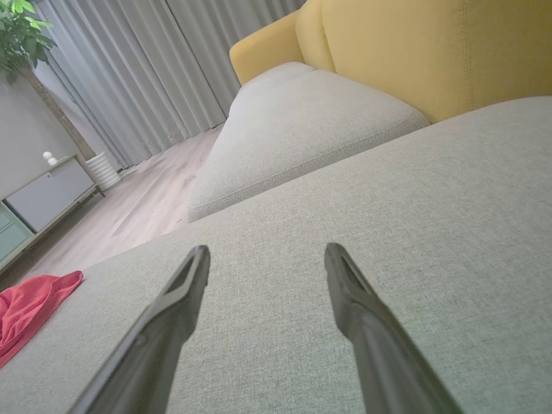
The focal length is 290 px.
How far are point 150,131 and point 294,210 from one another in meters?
3.913

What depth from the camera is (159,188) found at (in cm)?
229.0

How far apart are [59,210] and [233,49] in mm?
2061

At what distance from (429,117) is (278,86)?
948 millimetres

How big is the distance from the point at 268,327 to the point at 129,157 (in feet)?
13.889

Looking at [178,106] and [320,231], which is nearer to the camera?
[320,231]

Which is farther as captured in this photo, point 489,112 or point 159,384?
point 489,112

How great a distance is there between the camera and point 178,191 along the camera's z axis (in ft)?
6.631

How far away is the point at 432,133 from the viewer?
1.299ft

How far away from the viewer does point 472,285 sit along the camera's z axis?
0.182m

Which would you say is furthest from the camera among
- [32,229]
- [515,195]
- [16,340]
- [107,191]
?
[107,191]

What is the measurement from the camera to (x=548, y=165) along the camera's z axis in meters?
0.249

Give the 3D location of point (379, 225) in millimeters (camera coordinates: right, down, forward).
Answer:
(92, 17, 260)

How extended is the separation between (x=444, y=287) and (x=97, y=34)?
419.4cm

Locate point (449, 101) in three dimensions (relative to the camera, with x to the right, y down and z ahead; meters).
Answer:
(0.319, -0.193, 0.552)

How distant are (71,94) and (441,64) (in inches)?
163.72

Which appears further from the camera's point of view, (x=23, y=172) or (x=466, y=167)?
(x=23, y=172)

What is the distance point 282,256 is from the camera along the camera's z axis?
273 millimetres

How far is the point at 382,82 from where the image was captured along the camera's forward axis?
2.797ft

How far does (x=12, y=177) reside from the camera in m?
2.389

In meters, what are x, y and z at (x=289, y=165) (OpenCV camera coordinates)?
(0.028, -0.084, 0.598)

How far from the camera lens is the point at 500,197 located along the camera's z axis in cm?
23.6

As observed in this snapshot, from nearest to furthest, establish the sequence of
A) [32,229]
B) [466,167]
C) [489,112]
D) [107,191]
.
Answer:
[466,167]
[489,112]
[32,229]
[107,191]
